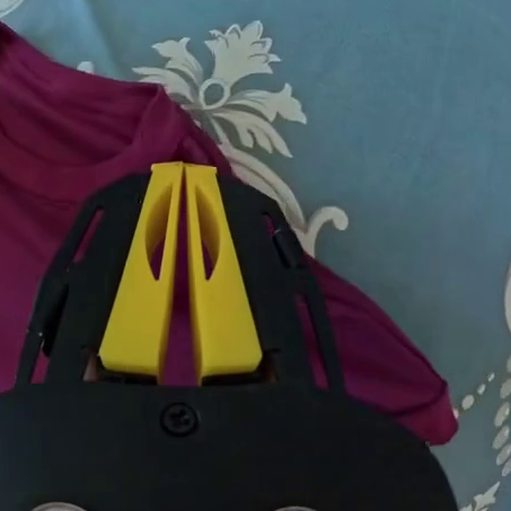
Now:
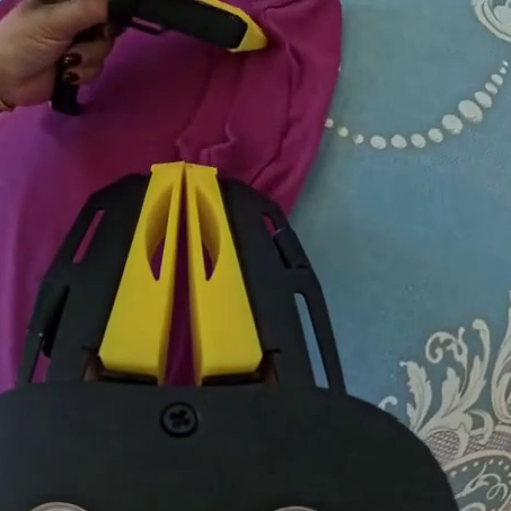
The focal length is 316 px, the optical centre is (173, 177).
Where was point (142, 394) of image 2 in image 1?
on the gripper
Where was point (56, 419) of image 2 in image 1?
on the gripper
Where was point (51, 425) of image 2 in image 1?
on the gripper
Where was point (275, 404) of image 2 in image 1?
on the gripper
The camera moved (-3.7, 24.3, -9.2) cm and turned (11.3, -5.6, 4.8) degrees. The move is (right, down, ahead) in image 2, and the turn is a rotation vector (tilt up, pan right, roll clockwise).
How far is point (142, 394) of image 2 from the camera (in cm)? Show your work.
Match in image 1: it moves with the camera, so can't triangulate
Depth by eye ≈ 4.8 cm
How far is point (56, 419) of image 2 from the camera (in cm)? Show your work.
Match in image 1: it moves with the camera, so can't triangulate
Depth by eye ≈ 4.3 cm
